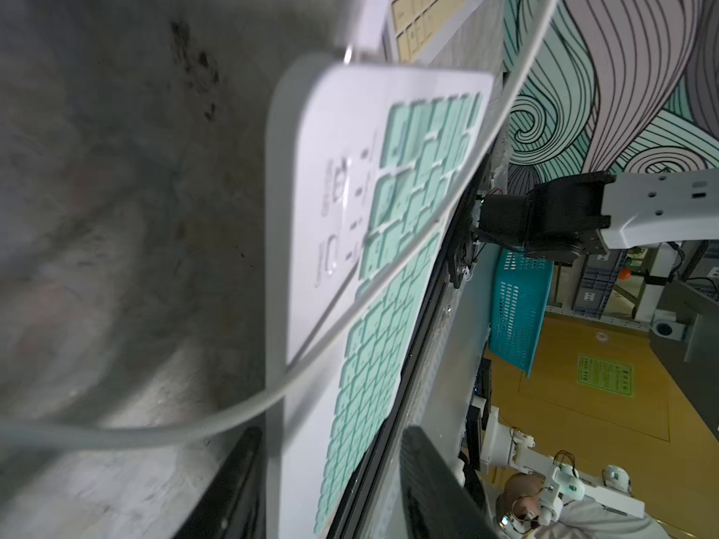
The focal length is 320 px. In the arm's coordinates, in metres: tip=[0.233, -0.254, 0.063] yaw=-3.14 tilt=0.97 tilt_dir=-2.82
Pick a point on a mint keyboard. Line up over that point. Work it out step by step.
Mint keyboard: pixel (430, 131)
Spot straight below the gripper: (218, 378)
Gap right in the image ≈ 0.026 m
Gap up in the image ≈ 0.085 m
Image right, in the arm's axes = (cos(yaw), sin(yaw)) = (cos(-3.14), sin(-3.14)) = (-1.000, -0.002)
Image up, in the arm's axes = (-sin(yaw), cos(yaw)) = (0.002, -1.000)
Move = gap right × image right + gap up × image up = 0.026 × (-1.000, -0.002) + 0.085 × (0.002, -1.000) = (-0.026, -0.085) m
New position = tip + move = (0.233, -0.254) + (-0.026, -0.085) = (0.207, -0.339) m
Distance to move = √((-0.026)² + (-0.085)²) = 0.089 m
Lined up before the move (within 0.02 m)? 0.089 ≥ 0.02, so no
